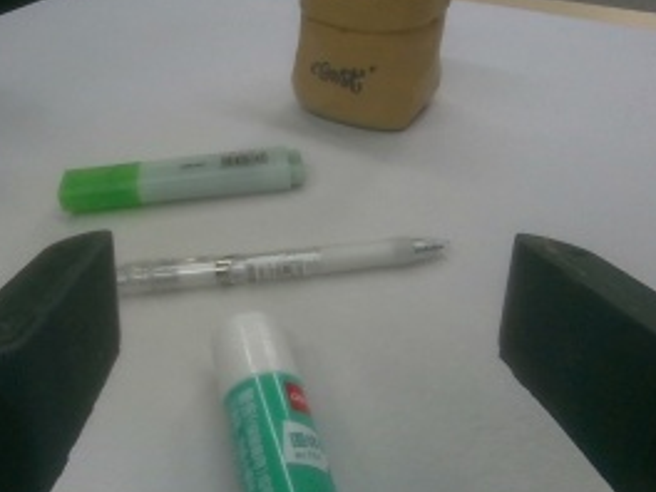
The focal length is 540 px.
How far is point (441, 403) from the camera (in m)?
0.178
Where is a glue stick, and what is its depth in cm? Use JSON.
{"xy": [284, 468], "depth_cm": 13.9}
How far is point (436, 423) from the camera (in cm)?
17.3
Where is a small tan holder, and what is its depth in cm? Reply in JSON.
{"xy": [371, 21], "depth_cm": 27.0}
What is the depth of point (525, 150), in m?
0.284
